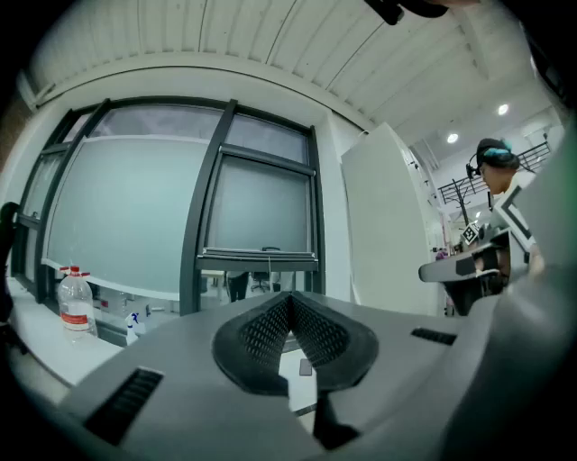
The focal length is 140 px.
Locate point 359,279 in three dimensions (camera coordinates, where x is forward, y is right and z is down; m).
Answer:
(0.699, 0.398, 0.291)

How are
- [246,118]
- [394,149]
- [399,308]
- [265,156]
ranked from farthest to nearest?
1. [246,118]
2. [265,156]
3. [394,149]
4. [399,308]

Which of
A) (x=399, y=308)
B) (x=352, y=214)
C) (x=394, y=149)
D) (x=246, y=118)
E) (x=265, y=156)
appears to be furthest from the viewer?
(x=246, y=118)

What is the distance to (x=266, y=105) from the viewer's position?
1.141 meters

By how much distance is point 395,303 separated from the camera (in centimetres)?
48.0

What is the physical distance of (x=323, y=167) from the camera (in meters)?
1.181

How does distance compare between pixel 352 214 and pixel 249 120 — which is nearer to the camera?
pixel 352 214

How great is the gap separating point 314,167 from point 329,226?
637 millimetres

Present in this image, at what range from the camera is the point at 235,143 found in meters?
1.089

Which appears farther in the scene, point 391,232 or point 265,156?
point 265,156

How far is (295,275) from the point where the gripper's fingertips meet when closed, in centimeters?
103.5

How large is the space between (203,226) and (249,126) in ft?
3.802

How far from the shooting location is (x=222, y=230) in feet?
2.807

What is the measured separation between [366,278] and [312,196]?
76.9cm

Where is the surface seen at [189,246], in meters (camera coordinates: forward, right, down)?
(0.654, -0.553, 0.098)

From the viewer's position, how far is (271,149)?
1.242 m

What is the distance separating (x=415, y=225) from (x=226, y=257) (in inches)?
38.94

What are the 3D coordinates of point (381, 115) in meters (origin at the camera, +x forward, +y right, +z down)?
(1.342, 1.286, -1.580)

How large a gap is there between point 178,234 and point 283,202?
0.798 m

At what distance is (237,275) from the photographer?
85.1cm

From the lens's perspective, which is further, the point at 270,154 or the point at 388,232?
the point at 270,154

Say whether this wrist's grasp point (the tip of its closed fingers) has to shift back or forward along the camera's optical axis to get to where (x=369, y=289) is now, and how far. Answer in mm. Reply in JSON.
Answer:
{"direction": "forward", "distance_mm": 517}

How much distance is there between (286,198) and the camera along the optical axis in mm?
1122

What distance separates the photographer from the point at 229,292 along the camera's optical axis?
0.810 meters

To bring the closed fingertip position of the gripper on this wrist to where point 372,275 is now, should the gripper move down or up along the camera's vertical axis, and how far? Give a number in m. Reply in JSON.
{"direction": "down", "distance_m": 0.194}

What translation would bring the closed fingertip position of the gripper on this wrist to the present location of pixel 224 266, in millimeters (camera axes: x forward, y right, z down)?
(642, -399, 176)

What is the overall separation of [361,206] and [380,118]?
1769 millimetres
